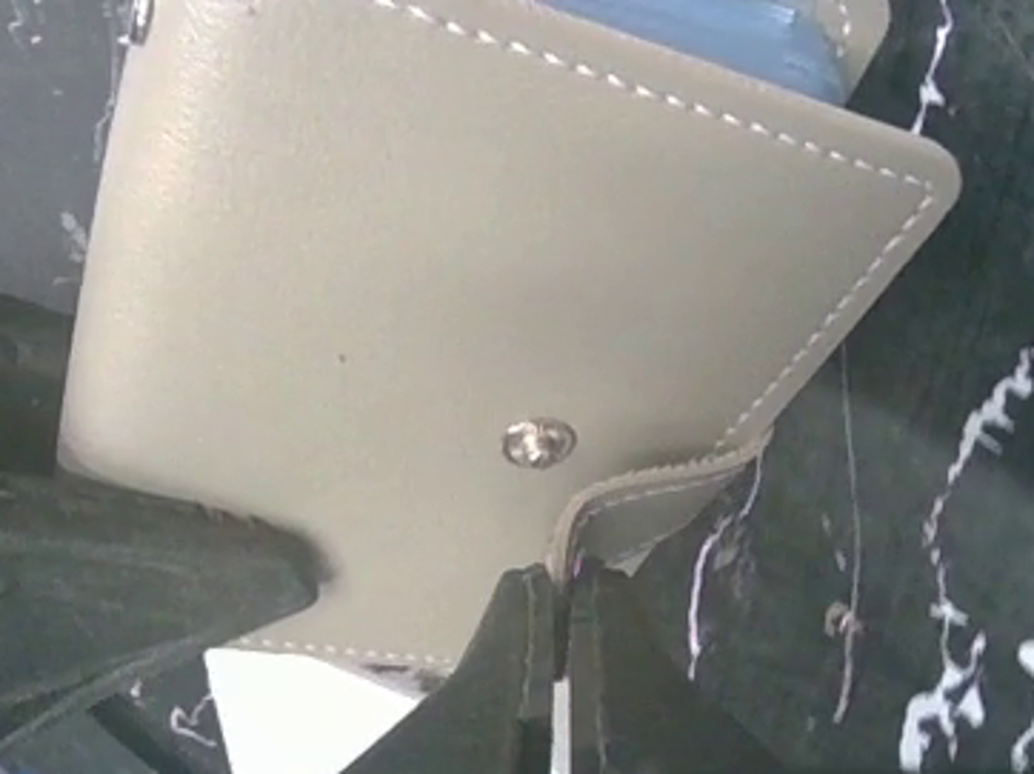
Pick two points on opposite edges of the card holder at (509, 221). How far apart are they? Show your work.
Physical size ≈ 7.8 cm
Edges: (101, 190), (844, 334)
Apparent size = sqrt((844 - 101)^2 + (334 - 190)^2) = 757 px
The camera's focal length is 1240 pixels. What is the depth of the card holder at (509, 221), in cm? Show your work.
Distance = focal length * physical size / apparent size = 1240 * 7.8 / 757 = 12.8 cm
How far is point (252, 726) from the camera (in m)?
0.278
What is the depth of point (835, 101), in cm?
12.5
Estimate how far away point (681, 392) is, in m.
0.141
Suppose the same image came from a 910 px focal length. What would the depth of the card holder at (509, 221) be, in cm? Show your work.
Distance = focal length * physical size / apparent size = 910 * 7.8 / 757 = 9.4 cm
